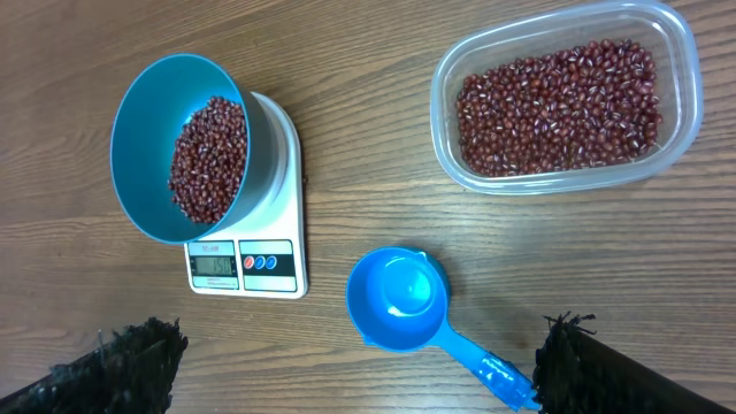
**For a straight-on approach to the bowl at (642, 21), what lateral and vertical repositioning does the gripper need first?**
17.5cm right and 8.0cm up to line up with the bowl at (642, 21).

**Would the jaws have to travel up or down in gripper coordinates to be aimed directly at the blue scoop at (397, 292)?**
In gripper coordinates, the vertical direction toward the blue scoop at (397, 292) is down.

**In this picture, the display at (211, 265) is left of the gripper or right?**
My answer: left.

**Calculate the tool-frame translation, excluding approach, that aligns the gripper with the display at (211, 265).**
To center the display at (211, 265) on the tool axis, the gripper moves 17.4cm left and 16.3cm down.

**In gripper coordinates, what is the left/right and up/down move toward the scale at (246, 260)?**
The in-plane displacement from the gripper axis to the scale at (246, 260) amounts to 12.8cm left and 14.8cm down.

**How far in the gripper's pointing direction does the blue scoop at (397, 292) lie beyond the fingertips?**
That'd be 21.1cm.

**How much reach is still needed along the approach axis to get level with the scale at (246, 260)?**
The scale at (246, 260): 26.5cm.

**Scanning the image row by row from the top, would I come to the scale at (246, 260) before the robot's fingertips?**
Yes.

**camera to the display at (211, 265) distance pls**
Depth: 41.7cm.

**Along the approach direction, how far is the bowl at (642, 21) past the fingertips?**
19.2cm in the pointing direction.

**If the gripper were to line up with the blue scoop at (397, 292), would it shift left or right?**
Right, as far as I can tell.

